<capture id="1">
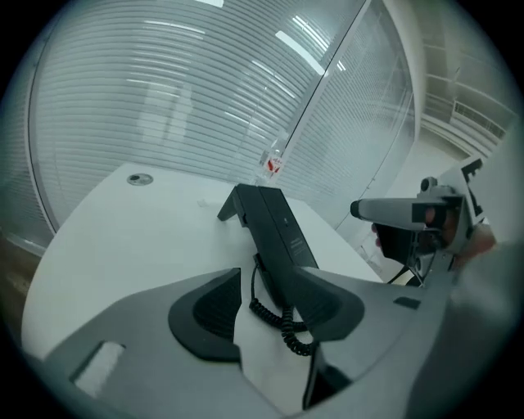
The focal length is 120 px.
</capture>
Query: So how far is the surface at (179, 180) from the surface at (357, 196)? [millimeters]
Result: 1333 mm
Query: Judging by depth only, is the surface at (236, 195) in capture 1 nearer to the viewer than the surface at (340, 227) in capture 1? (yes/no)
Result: yes
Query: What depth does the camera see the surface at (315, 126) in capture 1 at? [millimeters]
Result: 458 mm
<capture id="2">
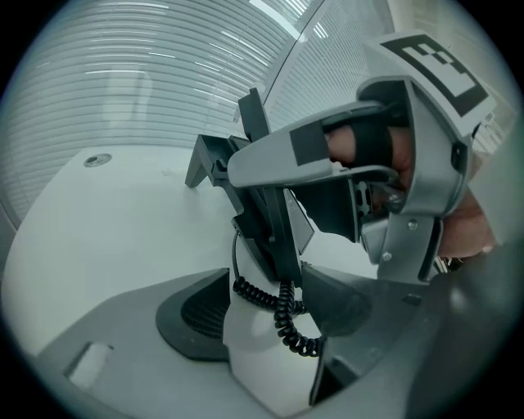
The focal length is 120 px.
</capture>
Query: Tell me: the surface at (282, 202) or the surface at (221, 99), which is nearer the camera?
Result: the surface at (282, 202)
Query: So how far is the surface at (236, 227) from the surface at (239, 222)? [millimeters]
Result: 7 mm
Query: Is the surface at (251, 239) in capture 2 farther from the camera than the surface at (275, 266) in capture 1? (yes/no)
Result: no
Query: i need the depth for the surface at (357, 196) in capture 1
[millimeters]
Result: 1006 mm
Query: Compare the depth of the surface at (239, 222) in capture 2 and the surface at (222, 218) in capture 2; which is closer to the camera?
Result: the surface at (239, 222) in capture 2
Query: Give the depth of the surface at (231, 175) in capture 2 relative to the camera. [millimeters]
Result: 110 mm
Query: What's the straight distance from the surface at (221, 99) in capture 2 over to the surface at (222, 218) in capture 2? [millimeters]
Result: 375 mm
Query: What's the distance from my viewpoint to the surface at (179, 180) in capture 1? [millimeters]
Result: 303 mm
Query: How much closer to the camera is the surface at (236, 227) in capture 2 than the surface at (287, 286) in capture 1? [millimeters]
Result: 29 mm
